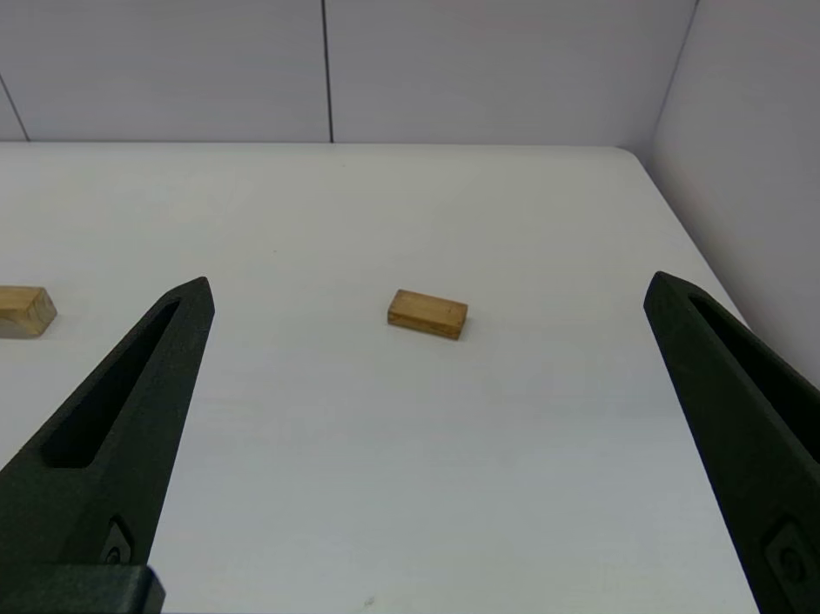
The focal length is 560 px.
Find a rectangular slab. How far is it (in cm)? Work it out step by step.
Position in the image: (426, 313)
Edges: (389, 305), (464, 323)
Size in the image = √((464 - 389)² + (323 - 305)²) = 77 px
Real size ≈ 6.0 cm
Distance = focal length × real size / size in the image = 560 × 6.0 / 77 = 43.6 cm
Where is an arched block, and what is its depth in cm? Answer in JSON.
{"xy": [7, 309], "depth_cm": 42.2}
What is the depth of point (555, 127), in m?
0.675
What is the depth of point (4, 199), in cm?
60.6
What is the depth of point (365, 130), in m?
0.686
